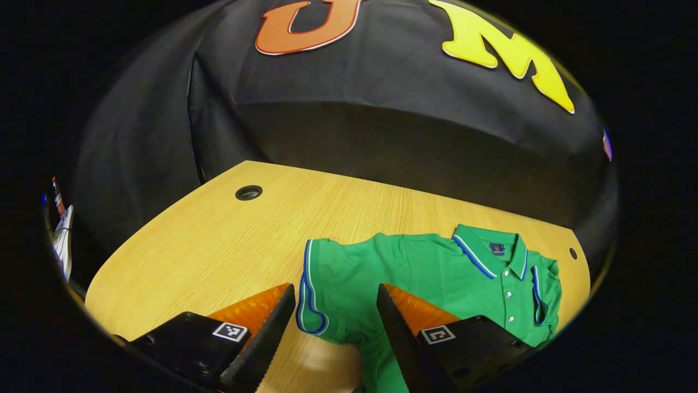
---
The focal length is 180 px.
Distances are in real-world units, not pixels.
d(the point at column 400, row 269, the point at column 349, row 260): 6.7 cm
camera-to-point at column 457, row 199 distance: 33.3 cm
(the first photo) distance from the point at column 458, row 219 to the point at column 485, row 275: 14.4 cm
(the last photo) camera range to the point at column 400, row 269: 19.8 cm
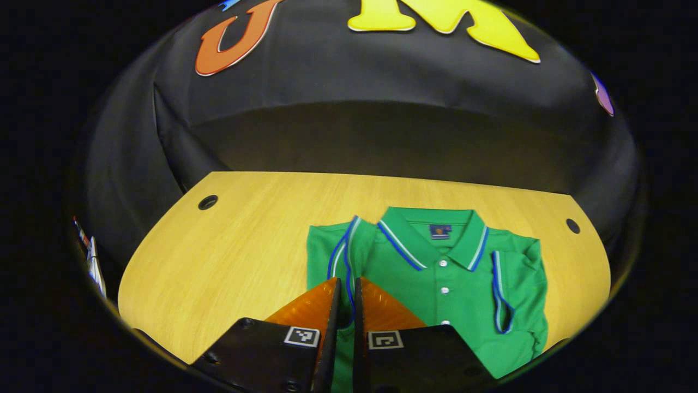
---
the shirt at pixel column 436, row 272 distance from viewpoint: 18.9 cm
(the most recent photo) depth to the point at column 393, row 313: 8.0 cm
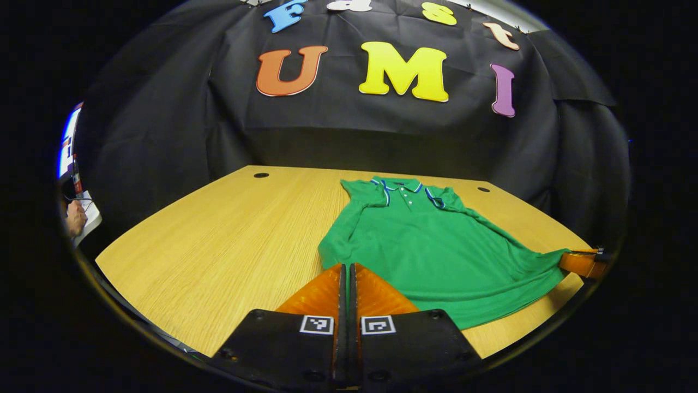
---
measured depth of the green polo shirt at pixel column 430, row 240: 25.6 cm
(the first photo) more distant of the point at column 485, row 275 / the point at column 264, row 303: the point at column 485, row 275
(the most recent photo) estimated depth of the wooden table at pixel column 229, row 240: 22.9 cm
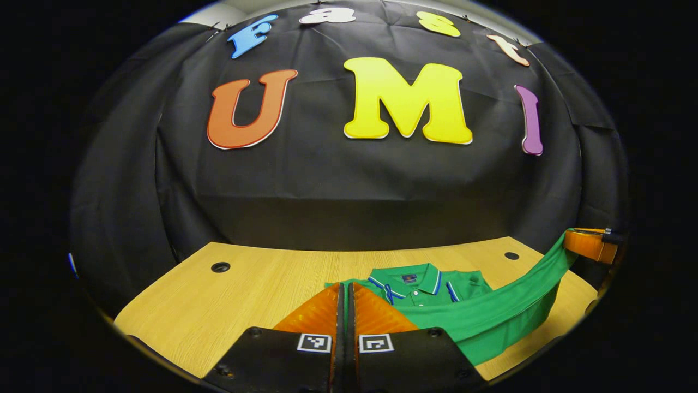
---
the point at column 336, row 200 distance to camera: 42.9 cm
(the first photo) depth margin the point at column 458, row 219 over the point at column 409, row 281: 10.5 cm
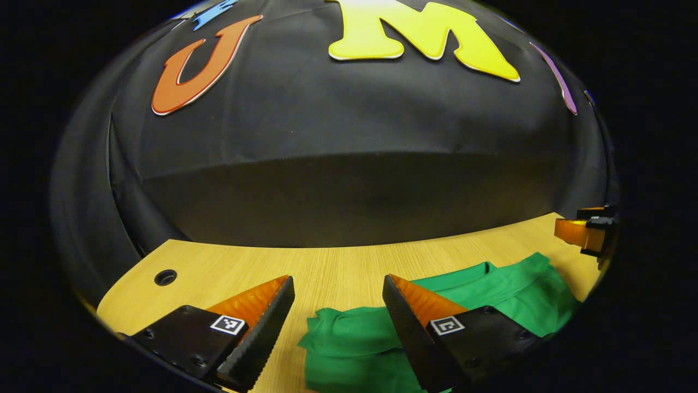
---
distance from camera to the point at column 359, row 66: 19.0 cm
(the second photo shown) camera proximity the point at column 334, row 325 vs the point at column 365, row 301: the point at column 334, row 325
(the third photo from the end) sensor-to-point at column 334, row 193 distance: 42.6 cm
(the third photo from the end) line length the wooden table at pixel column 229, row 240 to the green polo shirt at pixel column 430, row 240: 32.9 cm
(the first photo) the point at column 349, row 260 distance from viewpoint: 21.0 cm
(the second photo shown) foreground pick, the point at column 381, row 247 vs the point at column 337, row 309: the point at column 337, row 309
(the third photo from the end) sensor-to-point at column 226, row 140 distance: 59.2 cm
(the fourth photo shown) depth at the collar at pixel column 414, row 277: 33.5 cm
